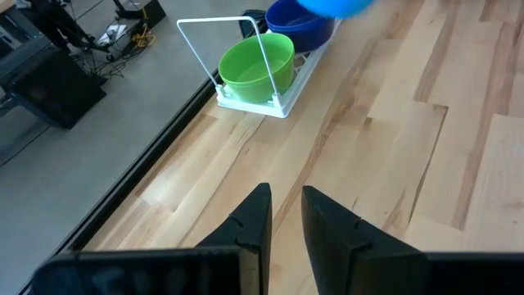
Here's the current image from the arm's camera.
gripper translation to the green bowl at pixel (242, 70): 1.9in to the left, 1.1in up, 15.2in forward
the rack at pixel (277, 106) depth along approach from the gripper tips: 11.7in
